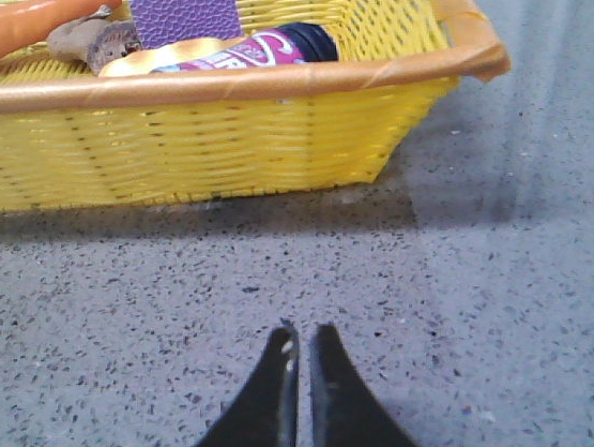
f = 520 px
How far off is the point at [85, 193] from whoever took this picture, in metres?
0.226 m
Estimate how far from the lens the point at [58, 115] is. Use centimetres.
17.5 cm
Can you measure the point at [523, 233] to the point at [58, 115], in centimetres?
17.4 cm
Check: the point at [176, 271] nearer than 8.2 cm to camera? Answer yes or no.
no
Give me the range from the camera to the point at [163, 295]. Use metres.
0.194 m
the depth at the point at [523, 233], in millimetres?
204 mm
